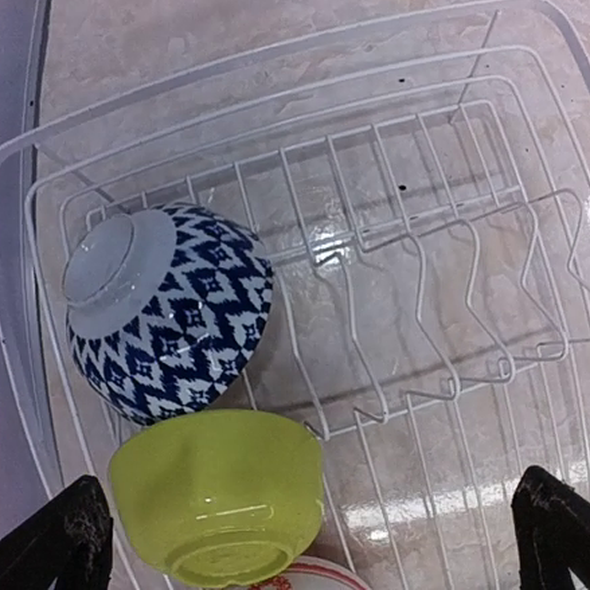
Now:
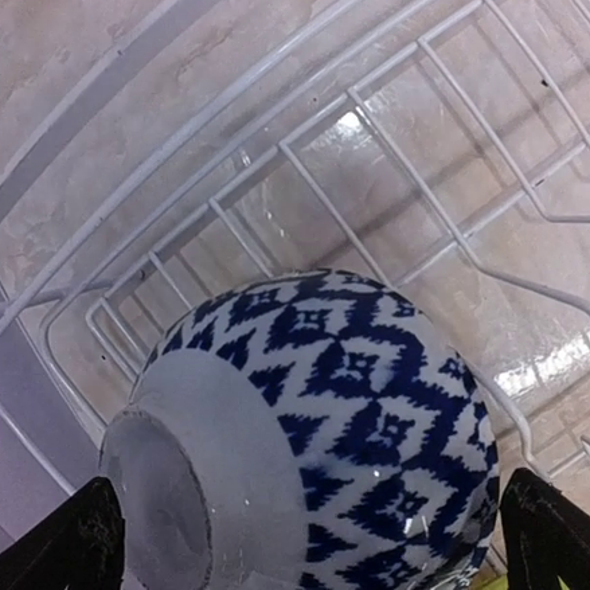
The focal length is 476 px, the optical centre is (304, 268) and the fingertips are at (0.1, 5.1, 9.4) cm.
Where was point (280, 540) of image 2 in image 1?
[152, 275]
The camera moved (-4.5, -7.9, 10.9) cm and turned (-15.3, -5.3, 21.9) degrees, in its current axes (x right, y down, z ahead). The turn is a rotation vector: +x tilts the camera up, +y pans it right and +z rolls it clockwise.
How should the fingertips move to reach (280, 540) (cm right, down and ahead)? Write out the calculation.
In image 1: (152, 275)
Lens distortion: too large to triangulate
Estimated depth ~ 8.0 cm
Right of the camera ~ -0.5 cm
Down from the camera ~ 5.1 cm
From the fingertips = (right, down, depth) - fingertips = (-0.5, 5.1, 8.0) - (0.1, 5.1, 9.4) = (-0.6, 0.0, -1.4) cm
Between the fingers? yes
